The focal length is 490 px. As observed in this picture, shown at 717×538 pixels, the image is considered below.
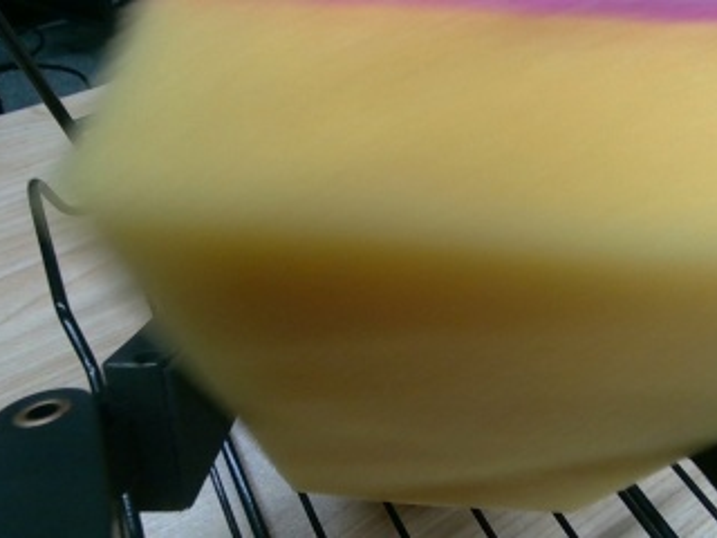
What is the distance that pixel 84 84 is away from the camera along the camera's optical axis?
1305mm

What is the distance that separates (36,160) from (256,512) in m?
0.200

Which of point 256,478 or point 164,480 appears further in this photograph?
point 256,478

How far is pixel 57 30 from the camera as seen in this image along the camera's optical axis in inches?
56.99

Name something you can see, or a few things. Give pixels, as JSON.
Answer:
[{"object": "yellow sponge", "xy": [500, 258]}]

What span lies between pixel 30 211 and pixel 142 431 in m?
0.198

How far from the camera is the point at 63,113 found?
15.4cm

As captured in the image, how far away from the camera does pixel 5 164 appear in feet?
0.793

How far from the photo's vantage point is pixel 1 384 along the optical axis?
17.9 centimetres

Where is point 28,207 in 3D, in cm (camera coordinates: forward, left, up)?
(22.6, 14.8, 2.8)

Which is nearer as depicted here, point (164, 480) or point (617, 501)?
point (164, 480)

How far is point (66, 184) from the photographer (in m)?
0.233

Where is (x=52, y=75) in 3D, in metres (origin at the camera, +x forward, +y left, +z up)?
(1.328, 0.807, 0.514)

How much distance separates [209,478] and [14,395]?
0.256 feet

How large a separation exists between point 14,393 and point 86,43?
1.544 meters

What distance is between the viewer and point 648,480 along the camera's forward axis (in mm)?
150

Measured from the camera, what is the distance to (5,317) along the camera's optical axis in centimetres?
19.5
